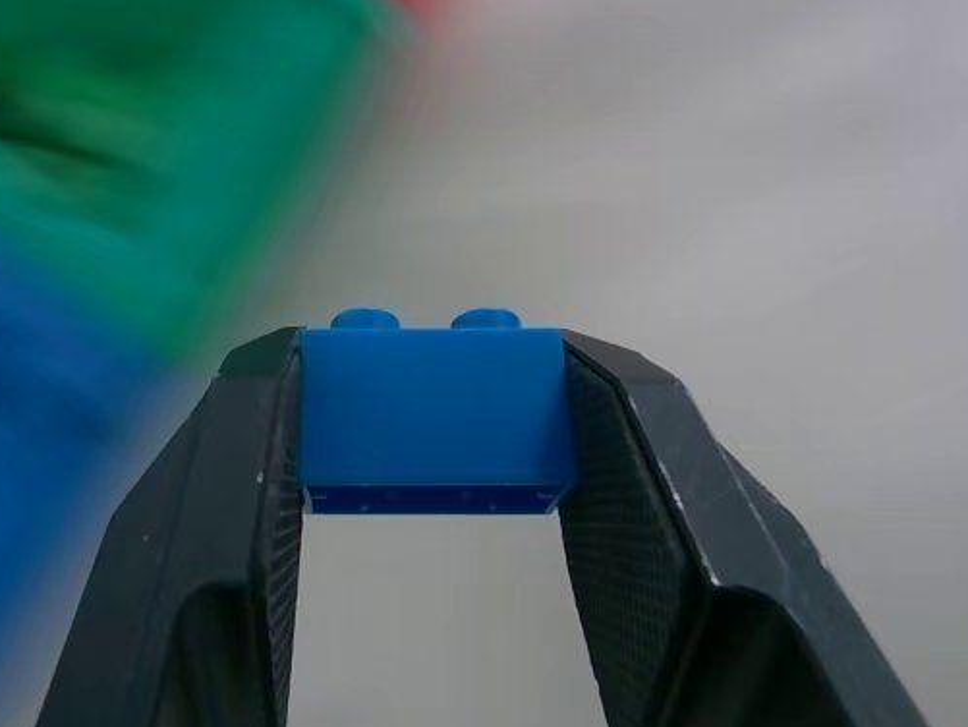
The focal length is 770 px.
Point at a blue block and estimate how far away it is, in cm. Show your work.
Location: (422, 420)
Edges: (438, 329), (438, 513)
Apparent size = 513 - 329 = 184 px
Real size: about 2.2 cm
Distance = focal length * real size / apparent size = 770 * 2.2 / 184 = 9.2 cm
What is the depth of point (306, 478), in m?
0.087
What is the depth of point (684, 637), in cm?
6.1
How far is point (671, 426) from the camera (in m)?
0.072
